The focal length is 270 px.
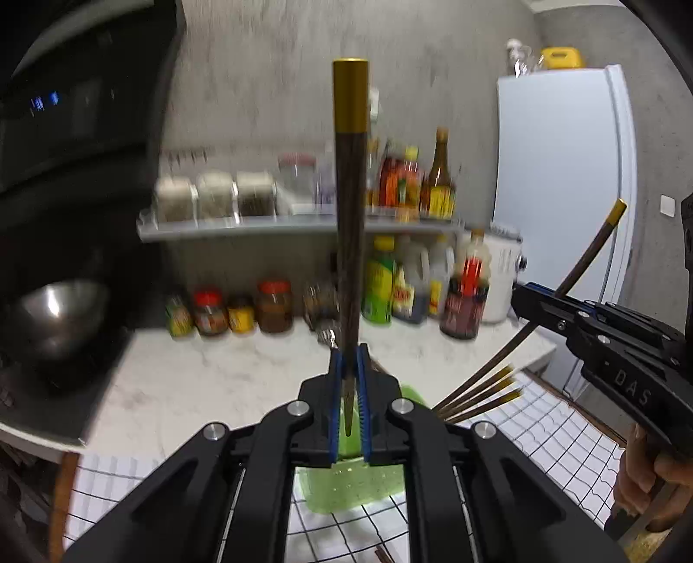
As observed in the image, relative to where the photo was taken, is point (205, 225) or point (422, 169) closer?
point (205, 225)

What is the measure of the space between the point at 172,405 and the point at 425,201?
75.0 cm

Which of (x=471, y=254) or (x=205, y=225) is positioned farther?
(x=471, y=254)

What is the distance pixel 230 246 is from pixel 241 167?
199 millimetres

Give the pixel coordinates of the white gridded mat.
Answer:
(559, 433)

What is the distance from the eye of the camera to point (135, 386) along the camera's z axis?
39.6 centimetres

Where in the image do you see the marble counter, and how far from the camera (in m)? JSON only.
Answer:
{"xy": [195, 377], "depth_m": 0.467}

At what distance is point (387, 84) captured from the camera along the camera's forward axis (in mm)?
597

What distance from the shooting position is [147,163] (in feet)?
1.406

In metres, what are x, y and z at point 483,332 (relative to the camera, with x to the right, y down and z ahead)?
(0.418, 0.124, 0.730)

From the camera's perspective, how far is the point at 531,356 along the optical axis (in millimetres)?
596

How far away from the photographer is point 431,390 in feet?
1.606

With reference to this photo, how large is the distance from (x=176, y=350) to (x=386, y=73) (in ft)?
3.098

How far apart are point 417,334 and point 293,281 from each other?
1.208 ft

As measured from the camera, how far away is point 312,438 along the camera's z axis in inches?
2.78

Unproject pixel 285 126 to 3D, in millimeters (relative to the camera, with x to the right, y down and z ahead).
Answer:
(-150, -412, 562)

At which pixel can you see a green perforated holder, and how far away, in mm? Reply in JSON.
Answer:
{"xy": [347, 490], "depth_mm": 238}

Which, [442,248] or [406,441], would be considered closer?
[406,441]

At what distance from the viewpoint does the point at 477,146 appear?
769mm

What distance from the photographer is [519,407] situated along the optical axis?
0.417 meters
